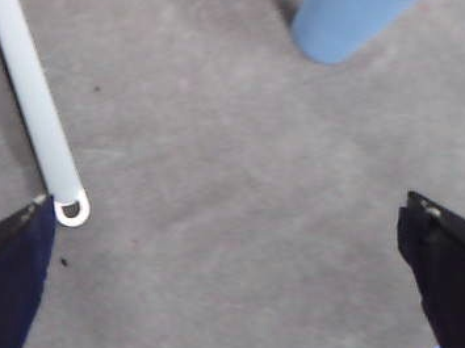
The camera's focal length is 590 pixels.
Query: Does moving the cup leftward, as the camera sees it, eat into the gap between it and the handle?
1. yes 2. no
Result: 1
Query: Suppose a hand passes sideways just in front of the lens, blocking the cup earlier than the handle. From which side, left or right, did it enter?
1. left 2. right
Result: 2
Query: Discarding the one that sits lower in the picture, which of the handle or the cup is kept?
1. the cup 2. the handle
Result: 1
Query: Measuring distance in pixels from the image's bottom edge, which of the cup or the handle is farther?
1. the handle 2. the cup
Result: 2
